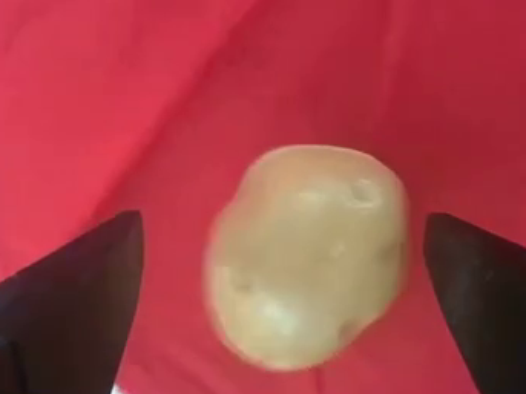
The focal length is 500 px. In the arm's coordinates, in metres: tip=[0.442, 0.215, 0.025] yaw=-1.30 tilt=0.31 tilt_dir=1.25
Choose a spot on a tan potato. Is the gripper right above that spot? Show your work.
Tan potato: at (305, 256)
Going straight down, the gripper lands at: (295, 232)
Offset right in the picture ≈ 0.003 m
Offset up in the picture ≈ -0.004 m
Picture right, in the arm's axes = (cos(yaw), sin(yaw)) = (cos(-1.30), sin(-1.30)) = (0.267, -0.964)
Picture up, in the arm's axes = (-sin(yaw), cos(yaw)) = (0.964, 0.267)
Move = offset right × picture right + offset up × picture up = 0.003 × (0.267, -0.964) + (-0.004) × (0.964, 0.267) = (-0.003, -0.004) m
New position = tip + move = (0.442, 0.215) + (-0.003, -0.004) = (0.439, 0.211) m
Distance to move = √((-0.003)² + (-0.004)²) = 0.005 m
Lined up (within 0.02 m)? 0.005 < 0.02, so yes
